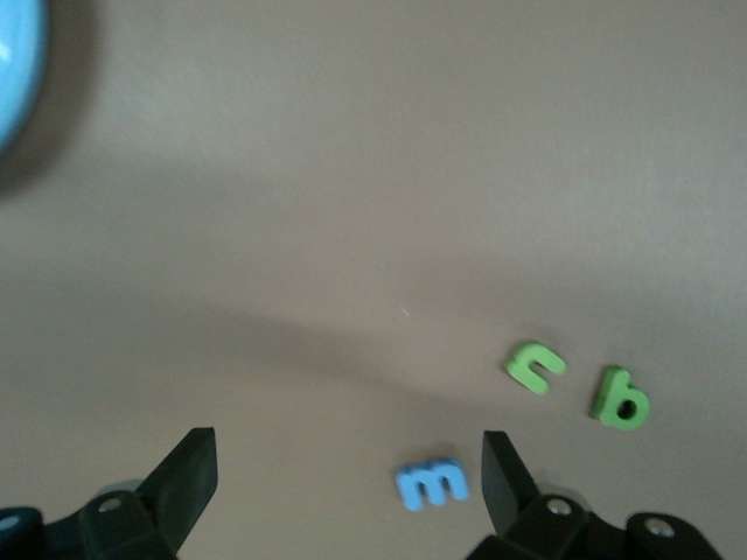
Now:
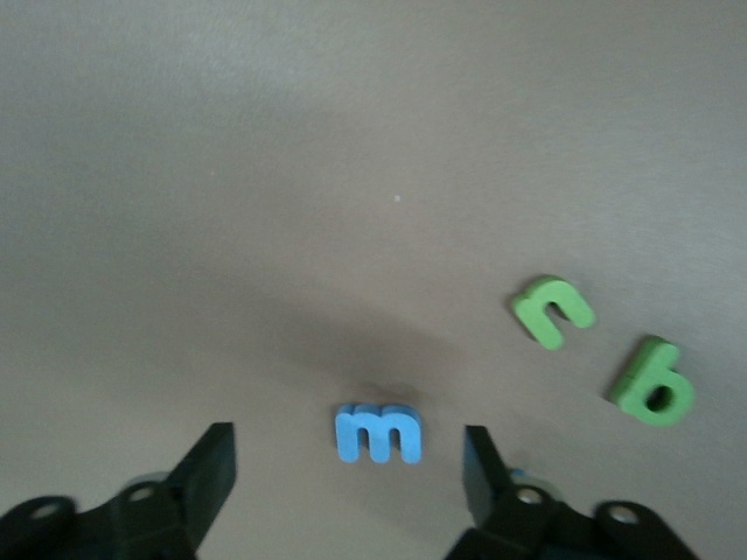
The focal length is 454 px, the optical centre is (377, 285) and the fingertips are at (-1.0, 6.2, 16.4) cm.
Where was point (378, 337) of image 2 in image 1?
[414, 411]
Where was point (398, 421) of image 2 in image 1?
[445, 471]
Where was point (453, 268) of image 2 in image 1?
[457, 351]
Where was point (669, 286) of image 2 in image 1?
[612, 329]
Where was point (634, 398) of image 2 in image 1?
[608, 412]
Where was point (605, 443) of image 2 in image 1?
[597, 450]
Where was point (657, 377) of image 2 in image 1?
[621, 394]
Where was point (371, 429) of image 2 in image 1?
[426, 481]
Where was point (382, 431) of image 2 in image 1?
[435, 481]
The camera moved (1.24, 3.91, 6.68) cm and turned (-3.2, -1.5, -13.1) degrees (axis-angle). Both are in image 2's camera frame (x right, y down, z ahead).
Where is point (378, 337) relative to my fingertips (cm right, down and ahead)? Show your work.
Match in image 1: (414, 411)
Lens distortion: small
Corrected for the turn = (414, 411) rotated by (3.2, 1.5, 13.1) degrees = (399, 391)
Parallax in y = 391 − 337 = 54 px
Pixels from centre = 391 − 285 = 106 px
Depth = (focal length × move down − pixels from centre × move ahead) ÷ parallax = (454 × 3.91 − 106 × 6.68) ÷ 54 = (1775.14 − 708.08) ÷ 54 = 1067.06 ÷ 54 = 19.8 cm
Right of the camera = (x − centre x) × depth ÷ focal length = (378 − 377) × 19.8 ÷ 454 = 0.0 cm
Down from the camera = (y − centre y) × depth ÷ focal length = (337 − 285) × 19.8 ÷ 454 = 2.3 cm
Offset = (right, down, depth) − fingertips = (0.0, 2.3, 19.8) − (-1.0, 6.2, 16.4) = (1.0, -3.9, 3.4) cm
Would closing now pinch that exact spot? no
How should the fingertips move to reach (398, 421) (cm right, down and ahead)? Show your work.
Match in image 1: (445, 471)
Lens distortion: small
Corrected for the turn = (445, 471) rotated by (3.2, 1.5, 13.1) degrees = (415, 454)
Parallax in y = 454 − 421 = 33 px
Pixels from centre = 454 − 285 = 169 px
Depth = (focal length × move down − pixels from centre × move ahead) ÷ parallax = (454 × 3.91 − 169 × 6.68) ÷ 33 = (1775.14 − 1128.92) ÷ 33 = 646.22 ÷ 33 = 19.6 cm
Right of the camera = (x − centre x) × depth ÷ focal length = (398 − 377) × 19.6 ÷ 454 = 0.9 cm
Down from the camera = (y − centre y) × depth ÷ focal length = (421 − 285) × 19.6 ÷ 454 = 5.9 cm
Offset = (right, down, depth) − fingertips = (0.9, 5.9, 19.6) − (-1.0, 6.2, 16.4) = (1.9, -0.3, 3.2) cm
Would closing now pinch that exact spot? no
